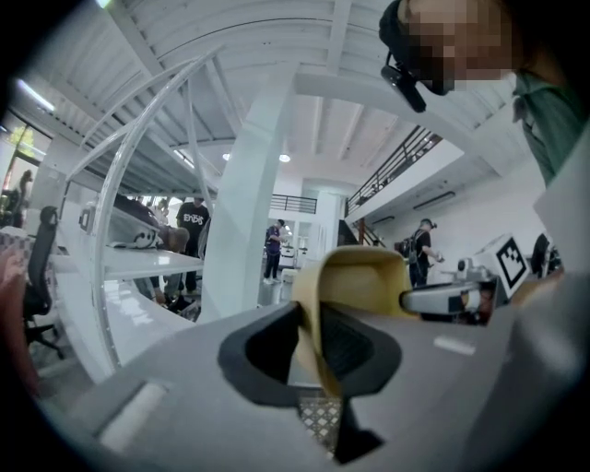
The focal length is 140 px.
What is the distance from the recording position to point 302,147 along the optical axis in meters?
6.280

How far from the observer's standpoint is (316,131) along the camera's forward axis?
17.096ft

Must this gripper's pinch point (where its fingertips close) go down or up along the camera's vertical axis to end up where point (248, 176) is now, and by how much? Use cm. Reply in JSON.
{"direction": "up", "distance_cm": 33.3}

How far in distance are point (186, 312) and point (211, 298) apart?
96.0cm

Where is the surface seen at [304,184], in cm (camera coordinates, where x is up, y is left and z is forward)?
(246.9, -21.1, 665.3)

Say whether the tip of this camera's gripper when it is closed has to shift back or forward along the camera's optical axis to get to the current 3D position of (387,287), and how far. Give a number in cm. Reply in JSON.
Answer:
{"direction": "forward", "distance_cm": 4.4}

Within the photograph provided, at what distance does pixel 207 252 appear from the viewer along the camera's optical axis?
0.566 metres

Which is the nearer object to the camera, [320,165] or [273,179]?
[273,179]

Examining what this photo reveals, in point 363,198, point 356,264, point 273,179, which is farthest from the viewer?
point 363,198

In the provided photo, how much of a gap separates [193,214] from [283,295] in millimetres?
2057

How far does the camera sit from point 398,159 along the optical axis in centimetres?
300.2

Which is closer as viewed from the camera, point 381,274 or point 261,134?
point 381,274

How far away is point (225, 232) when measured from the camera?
57.9cm

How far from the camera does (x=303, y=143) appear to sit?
611.6 centimetres

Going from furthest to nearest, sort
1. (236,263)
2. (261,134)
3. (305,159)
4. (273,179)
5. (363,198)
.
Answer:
1. (305,159)
2. (363,198)
3. (273,179)
4. (261,134)
5. (236,263)

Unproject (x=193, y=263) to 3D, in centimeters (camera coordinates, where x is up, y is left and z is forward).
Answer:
(-14.8, 54.7, 59.6)

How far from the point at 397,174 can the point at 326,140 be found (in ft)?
13.967

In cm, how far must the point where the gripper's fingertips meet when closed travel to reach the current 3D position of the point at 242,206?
58.5

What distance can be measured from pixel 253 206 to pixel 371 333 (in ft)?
2.016

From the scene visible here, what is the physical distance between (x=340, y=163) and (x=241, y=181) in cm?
719.3

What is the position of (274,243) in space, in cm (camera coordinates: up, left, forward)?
(-21.9, 60.1, 313.5)

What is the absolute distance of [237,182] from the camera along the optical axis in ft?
2.009

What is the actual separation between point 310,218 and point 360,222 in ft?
7.986

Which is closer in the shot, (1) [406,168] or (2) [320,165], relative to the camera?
(1) [406,168]

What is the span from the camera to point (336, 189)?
671.5 centimetres

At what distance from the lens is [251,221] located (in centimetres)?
58.6

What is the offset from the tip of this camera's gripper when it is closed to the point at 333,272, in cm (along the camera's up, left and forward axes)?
(1.2, -2.8, 3.7)
